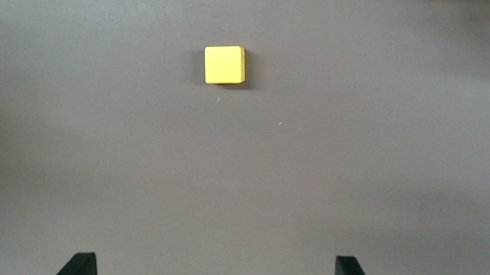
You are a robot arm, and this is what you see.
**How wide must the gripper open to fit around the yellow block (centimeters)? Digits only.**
5.6

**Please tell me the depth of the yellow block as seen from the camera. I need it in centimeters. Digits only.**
55.4

